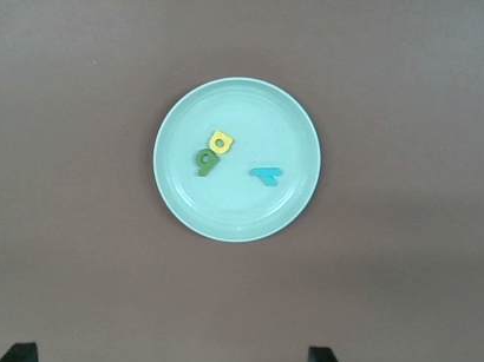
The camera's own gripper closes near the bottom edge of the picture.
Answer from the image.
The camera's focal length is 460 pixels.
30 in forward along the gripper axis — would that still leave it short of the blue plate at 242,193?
No.
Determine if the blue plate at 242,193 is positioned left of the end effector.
No.
